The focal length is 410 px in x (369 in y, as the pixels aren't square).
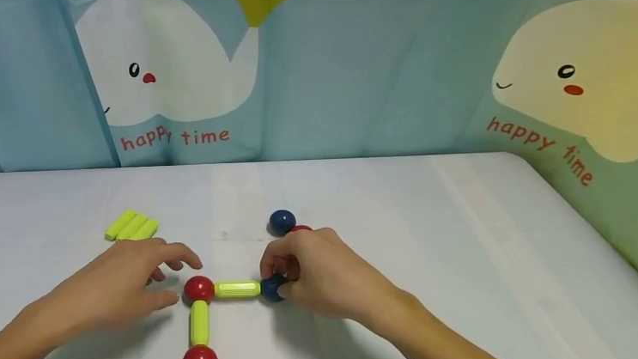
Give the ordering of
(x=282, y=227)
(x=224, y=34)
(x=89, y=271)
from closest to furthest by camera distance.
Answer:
(x=89, y=271), (x=224, y=34), (x=282, y=227)

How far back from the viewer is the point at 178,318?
432 millimetres

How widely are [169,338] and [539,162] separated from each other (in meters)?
0.652

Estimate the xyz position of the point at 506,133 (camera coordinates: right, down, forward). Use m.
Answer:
(0.297, -0.085, 0.774)

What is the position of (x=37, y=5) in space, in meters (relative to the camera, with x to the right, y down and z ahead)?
(-0.311, -0.221, 0.395)

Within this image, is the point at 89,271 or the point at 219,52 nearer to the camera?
the point at 89,271

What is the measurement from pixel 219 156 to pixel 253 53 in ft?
0.638

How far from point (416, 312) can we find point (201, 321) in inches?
8.18

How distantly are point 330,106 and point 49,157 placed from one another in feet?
1.431

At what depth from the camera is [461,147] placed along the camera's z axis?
0.791 meters

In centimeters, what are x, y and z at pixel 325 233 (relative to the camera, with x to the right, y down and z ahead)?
(0.5, 5.8, 41.2)

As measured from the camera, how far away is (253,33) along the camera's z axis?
1.647ft

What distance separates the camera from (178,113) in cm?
58.0

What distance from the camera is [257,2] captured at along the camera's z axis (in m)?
0.471

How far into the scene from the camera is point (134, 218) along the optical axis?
1.677ft

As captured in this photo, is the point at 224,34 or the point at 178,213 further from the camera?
the point at 178,213

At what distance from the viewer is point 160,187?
0.574 m

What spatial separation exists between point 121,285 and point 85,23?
314mm

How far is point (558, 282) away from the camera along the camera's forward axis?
0.581 meters

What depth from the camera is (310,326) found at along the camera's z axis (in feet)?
1.505

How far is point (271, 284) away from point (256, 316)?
1.79 inches

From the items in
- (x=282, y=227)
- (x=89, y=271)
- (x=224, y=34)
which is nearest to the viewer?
(x=89, y=271)
